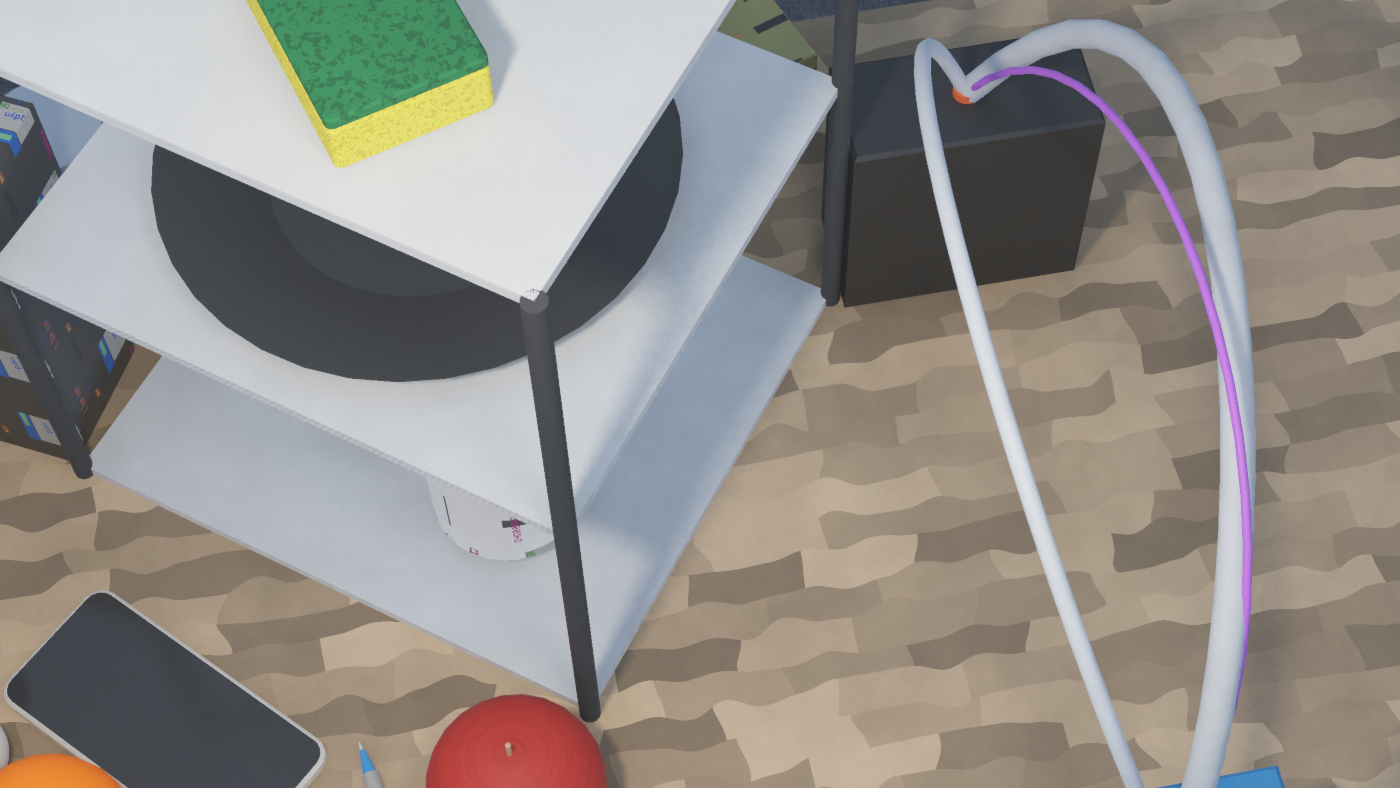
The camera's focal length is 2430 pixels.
Input: Depth estimate for the spot at (136, 694), please. In meters, please. Leave out the unit.
Output: 1.18
Input: how far is it the spot at (1099, 385) to the phone near (155, 707)
In meters, please. Leave out the unit.
Output: 0.51
Input: Need depth of the phone near (155, 707) from the camera. In meters, please. Leave out the unit.
Output: 1.18
Input: Report the depth value at the spot at (103, 437). In meters, please. Leave out the unit.
Output: 1.26
Input: Guess how far the spot at (373, 651) is from the lens. In meters, please. Leave out the unit.
Output: 1.20
Input: Roughly how far is the spot at (136, 694) from the spot at (373, 651) in the actual scene (meters)? Leave out the unit.
Output: 0.12
